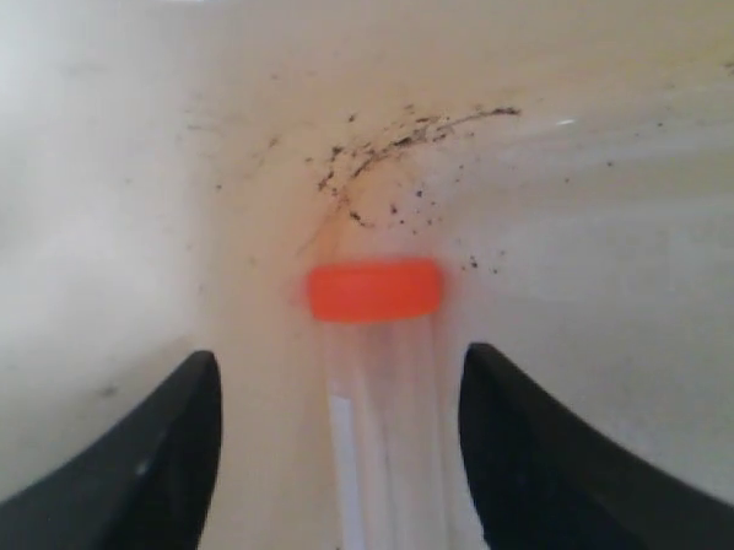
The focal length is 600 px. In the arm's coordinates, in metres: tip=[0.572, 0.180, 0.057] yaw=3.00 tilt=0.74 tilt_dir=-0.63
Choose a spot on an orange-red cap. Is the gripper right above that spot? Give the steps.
Orange-red cap: at (377, 292)
Spot straight below the gripper: (449, 347)
Offset right in the image ≈ -0.012 m
Offset up in the image ≈ 0.014 m
Image right, in the arm's axes = (cos(yaw), sin(yaw)) = (cos(3.00), sin(3.00)) = (-0.990, 0.141)
Image up, in the arm's axes = (-sin(yaw), cos(yaw)) = (-0.141, -0.990)
Move = offset right × image right + offset up × image up = -0.012 × (-0.990, 0.141) + 0.014 × (-0.141, -0.990) = (0.010, -0.016) m
New position = tip + move = (0.572, 0.180) + (0.010, -0.016) = (0.582, 0.164) m
Distance to move = √(0.010² + (-0.016)²) = 0.019 m
Lined up (within 0.02 m)? 0.019 < 0.02, so yes
